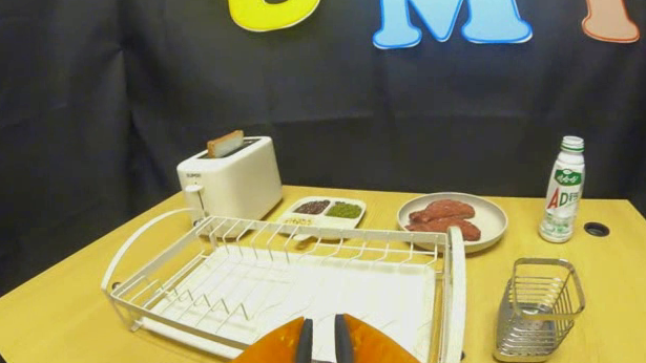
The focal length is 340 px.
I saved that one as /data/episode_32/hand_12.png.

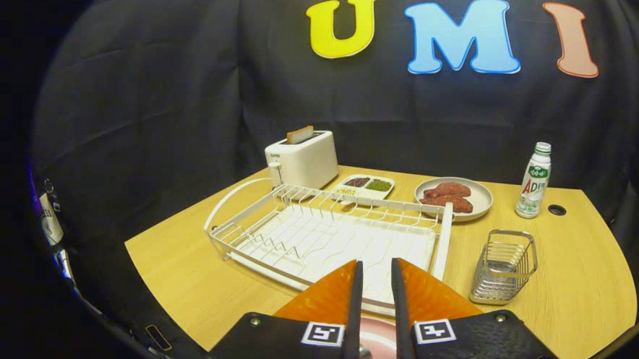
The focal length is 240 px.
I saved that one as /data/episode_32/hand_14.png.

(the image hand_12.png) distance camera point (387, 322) Point (387, 322) sits about 36.5 cm away.
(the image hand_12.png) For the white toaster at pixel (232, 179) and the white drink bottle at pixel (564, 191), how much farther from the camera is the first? About 15.1 cm further away.
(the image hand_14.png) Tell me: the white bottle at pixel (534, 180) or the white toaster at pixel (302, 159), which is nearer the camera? The white bottle, I think.
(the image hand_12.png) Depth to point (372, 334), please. Maybe 12.1 cm.
